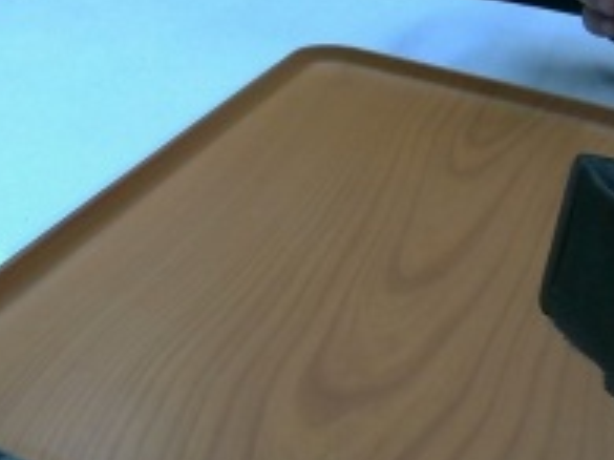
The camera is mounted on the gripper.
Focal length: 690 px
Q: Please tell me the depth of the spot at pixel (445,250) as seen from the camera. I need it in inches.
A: It's about 12.1 in away.
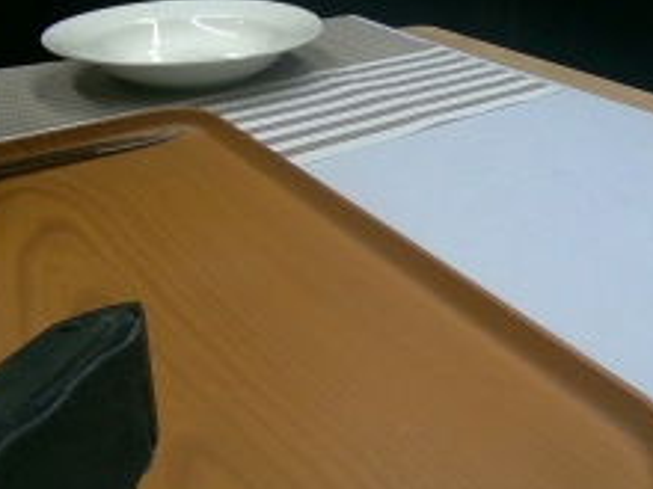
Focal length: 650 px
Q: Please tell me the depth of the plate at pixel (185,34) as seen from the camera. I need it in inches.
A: It's about 23.2 in away.
